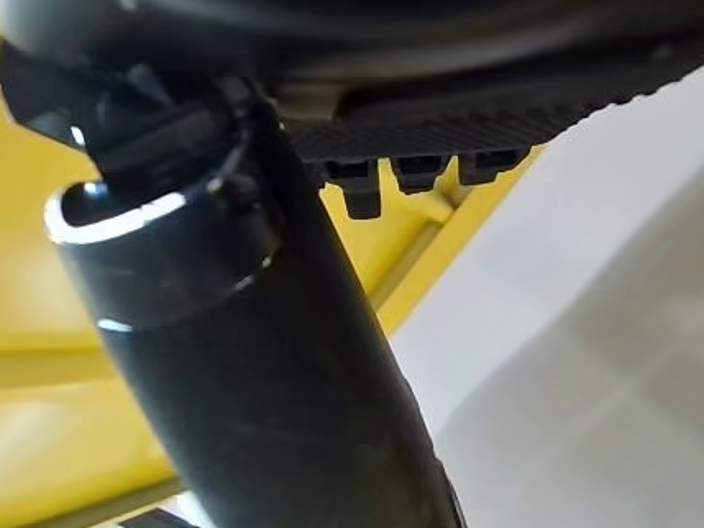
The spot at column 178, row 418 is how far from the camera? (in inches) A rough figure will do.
3
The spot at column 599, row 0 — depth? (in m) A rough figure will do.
0.06
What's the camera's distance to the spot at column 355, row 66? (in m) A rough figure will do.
0.06
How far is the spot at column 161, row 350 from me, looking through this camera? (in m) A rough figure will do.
0.06
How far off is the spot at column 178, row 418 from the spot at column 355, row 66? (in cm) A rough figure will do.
5
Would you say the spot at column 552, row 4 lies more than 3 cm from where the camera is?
yes
